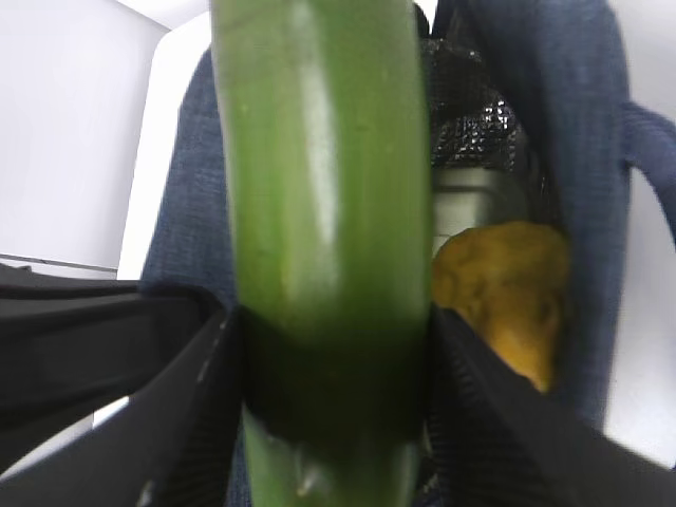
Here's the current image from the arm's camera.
<question>Give the along-axis distance from the fingertip plane to the lunch box seen at (470, 201). Answer in a sentence.</question>
<answer>The axial distance from the jaws to the lunch box seen at (470, 201) is 137 mm.</answer>
<question>Give the horizontal offset in the image from the fingertips to the lunch box seen at (470, 201). Answer in a sentence.</question>
<answer>The off-center distance of the lunch box seen at (470, 201) from the gripper centerline is 69 mm to the right.</answer>
